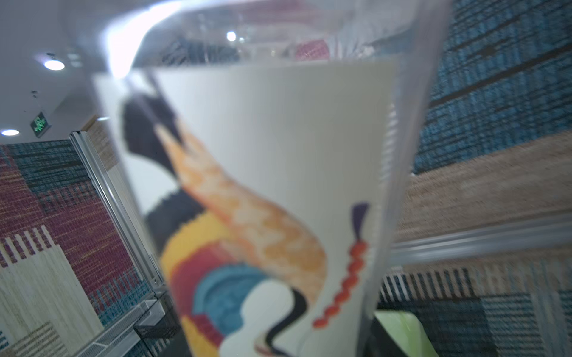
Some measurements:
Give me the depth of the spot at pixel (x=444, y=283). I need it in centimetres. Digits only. 39.6
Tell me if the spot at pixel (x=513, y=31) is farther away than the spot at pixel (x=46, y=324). No.
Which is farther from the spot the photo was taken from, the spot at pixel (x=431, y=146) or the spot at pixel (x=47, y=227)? spot at pixel (x=47, y=227)
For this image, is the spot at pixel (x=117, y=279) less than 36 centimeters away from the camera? No.
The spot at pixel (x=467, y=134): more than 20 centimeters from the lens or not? Yes.
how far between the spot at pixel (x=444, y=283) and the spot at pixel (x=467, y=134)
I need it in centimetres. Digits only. 27.1
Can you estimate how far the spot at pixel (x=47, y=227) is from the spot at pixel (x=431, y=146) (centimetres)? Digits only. 92.6
